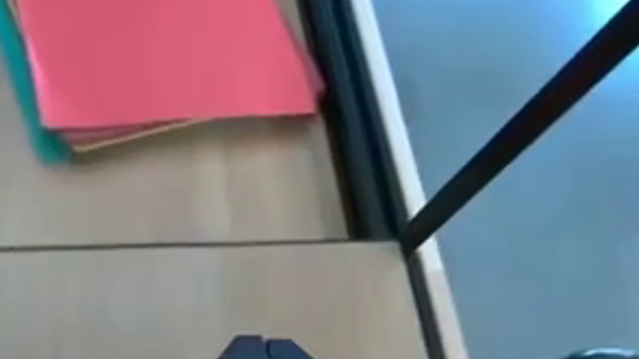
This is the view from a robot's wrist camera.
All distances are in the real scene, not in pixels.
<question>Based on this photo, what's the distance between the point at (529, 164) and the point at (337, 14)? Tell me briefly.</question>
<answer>Looks like 1245 mm.</answer>
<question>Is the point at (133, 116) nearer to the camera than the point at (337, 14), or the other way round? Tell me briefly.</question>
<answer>Closer: the point at (133, 116)</answer>
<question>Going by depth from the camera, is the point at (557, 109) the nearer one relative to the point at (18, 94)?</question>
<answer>Yes.</answer>
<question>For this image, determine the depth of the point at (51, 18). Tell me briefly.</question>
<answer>Around 299 mm.</answer>
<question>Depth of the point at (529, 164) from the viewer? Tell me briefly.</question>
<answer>Estimated at 1538 mm.</answer>
